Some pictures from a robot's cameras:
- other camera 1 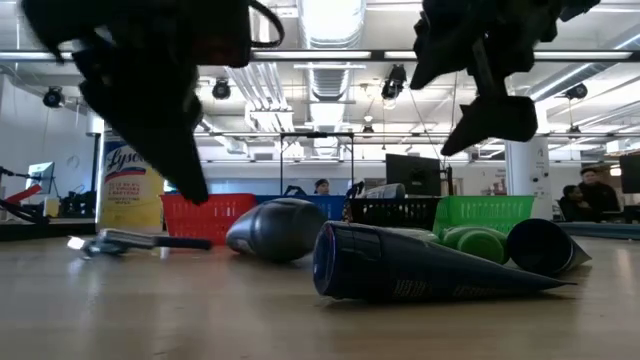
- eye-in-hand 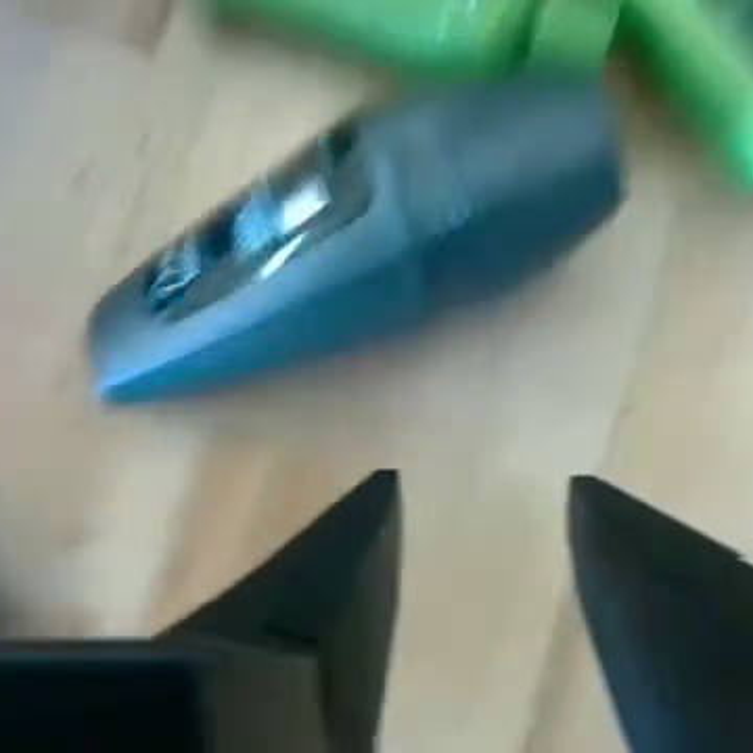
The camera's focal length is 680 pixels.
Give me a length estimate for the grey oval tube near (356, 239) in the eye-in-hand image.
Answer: Probably 10.8 centimetres.
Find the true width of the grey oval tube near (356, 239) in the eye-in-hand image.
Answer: The grey oval tube near (356, 239) in the eye-in-hand image: about 3.9 centimetres.
